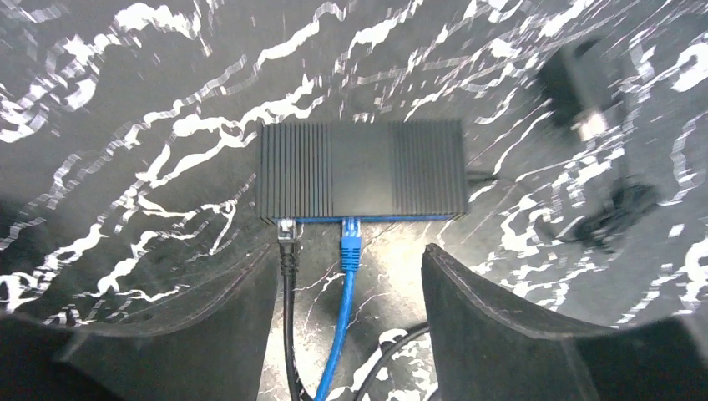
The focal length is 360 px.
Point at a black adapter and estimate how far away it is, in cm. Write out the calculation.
Pixel: (573, 78)
Edge pixels: (565, 44), (589, 138)
Apparent size = sqrt((589 - 565)^2 + (138 - 44)^2) = 97 px
Real size ≈ 6.8 cm
Depth = focal length * real size / apparent size = 360 * 6.8 / 97 = 25.2 cm
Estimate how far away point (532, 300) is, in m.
0.249
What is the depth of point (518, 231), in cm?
25.7
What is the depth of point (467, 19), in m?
0.290
